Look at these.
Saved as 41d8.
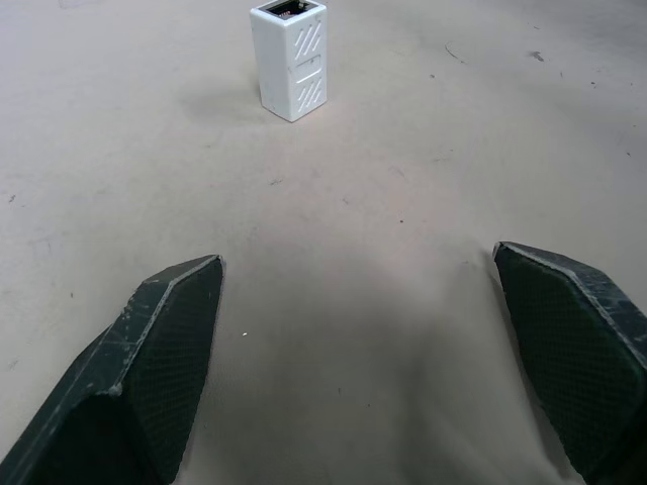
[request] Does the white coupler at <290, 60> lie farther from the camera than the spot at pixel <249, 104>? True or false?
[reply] false
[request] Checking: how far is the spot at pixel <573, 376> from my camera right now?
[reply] 6.8 cm
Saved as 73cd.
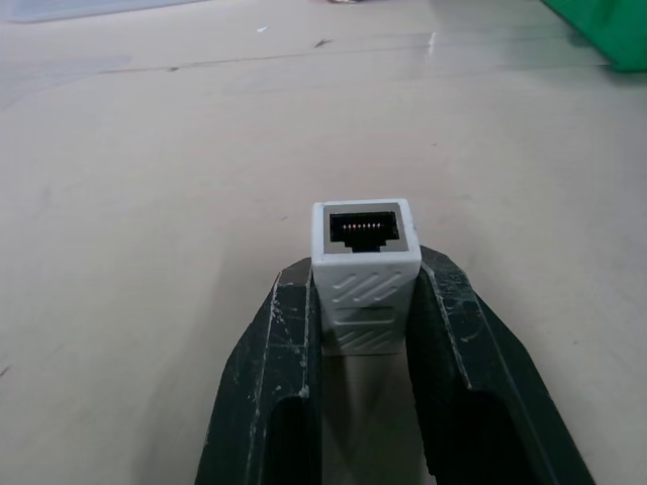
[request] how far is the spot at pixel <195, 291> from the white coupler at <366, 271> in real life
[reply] 5.5 cm
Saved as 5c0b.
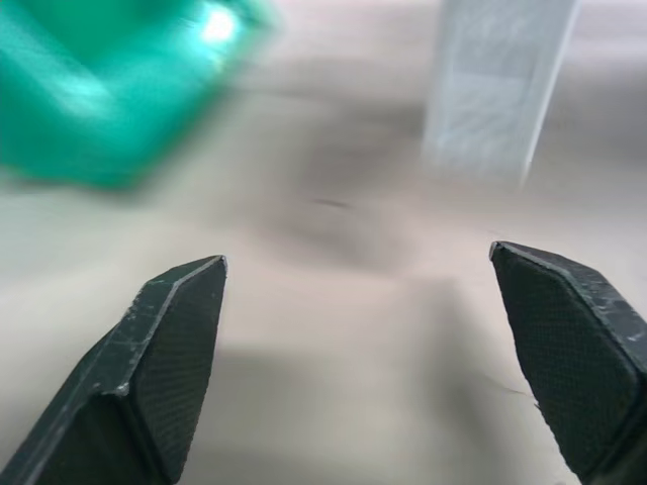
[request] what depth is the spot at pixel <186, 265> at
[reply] 9.0 cm
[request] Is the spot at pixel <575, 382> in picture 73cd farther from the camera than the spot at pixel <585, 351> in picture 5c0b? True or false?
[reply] true
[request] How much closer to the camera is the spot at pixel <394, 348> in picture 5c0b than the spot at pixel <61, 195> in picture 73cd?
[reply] 4.7 cm
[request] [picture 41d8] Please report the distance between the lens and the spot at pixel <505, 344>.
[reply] 9.0 cm
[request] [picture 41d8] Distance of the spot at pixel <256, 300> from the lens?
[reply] 10.0 cm
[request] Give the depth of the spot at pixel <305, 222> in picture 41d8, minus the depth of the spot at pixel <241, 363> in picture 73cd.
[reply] 5.3 cm
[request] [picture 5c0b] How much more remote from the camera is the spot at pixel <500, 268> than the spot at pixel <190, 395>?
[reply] 2.0 cm
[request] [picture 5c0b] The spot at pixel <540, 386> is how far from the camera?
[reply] 7.7 cm
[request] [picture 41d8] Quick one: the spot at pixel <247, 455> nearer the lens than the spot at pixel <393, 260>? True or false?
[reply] true
